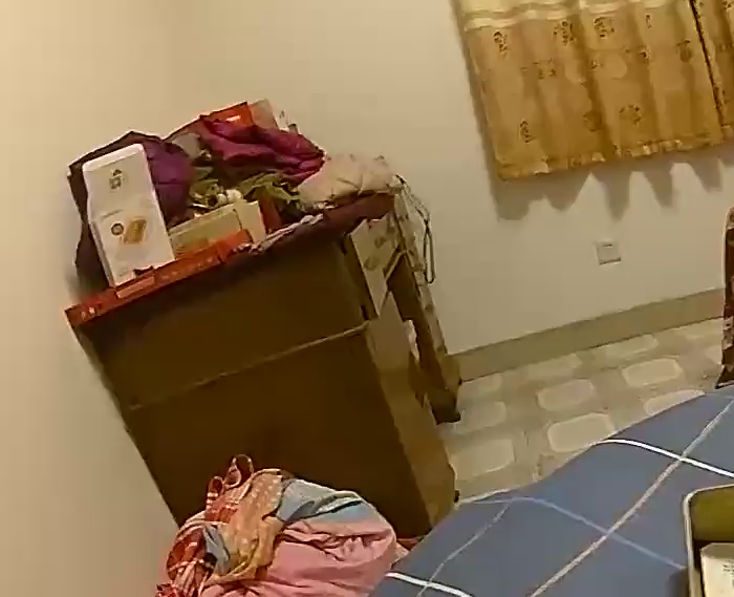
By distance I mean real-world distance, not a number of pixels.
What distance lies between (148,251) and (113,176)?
0.580 ft

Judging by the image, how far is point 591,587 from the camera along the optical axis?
322 millimetres

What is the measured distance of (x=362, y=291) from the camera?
49.62 inches

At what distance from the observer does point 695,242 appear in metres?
2.25

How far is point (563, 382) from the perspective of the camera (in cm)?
216.2

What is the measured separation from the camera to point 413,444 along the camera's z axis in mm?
1357

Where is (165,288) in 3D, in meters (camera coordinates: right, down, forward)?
(-0.406, -0.037, 1.260)

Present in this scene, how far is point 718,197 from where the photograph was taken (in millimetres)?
2196

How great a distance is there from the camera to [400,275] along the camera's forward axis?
79.94 inches

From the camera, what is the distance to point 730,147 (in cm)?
214.3

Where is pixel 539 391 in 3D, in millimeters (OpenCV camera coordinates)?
(596, 319, 2165)

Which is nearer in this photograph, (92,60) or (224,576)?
(224,576)

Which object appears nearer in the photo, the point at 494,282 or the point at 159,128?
the point at 159,128

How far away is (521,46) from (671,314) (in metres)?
1.17

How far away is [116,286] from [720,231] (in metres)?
2.09

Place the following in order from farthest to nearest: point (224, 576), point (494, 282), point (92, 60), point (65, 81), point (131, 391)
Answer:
point (494, 282) → point (92, 60) → point (65, 81) → point (131, 391) → point (224, 576)

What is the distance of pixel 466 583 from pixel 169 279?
989 mm

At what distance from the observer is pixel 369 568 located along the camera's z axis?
3.703 ft

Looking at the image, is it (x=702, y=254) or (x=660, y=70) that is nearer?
(x=660, y=70)

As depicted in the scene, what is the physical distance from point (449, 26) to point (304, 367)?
152.6 cm

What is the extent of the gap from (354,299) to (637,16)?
5.290 ft

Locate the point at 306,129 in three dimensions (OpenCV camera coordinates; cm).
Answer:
(-24.4, -63.7, 237.4)

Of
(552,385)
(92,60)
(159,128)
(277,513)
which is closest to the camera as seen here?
(277,513)
